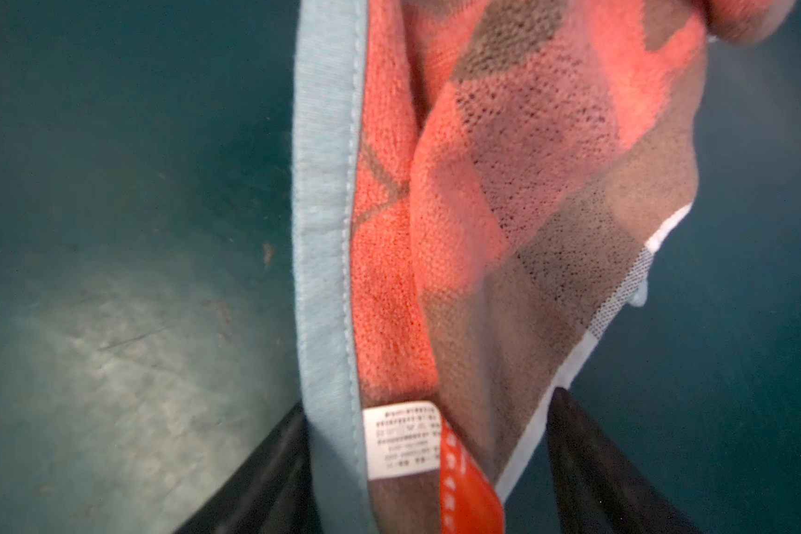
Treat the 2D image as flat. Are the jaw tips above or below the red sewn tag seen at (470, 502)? above
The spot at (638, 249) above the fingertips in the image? yes
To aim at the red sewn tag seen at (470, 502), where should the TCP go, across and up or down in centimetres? right 1.3 cm, down 0.3 cm
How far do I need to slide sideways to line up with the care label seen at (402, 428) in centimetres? left 0.4 cm
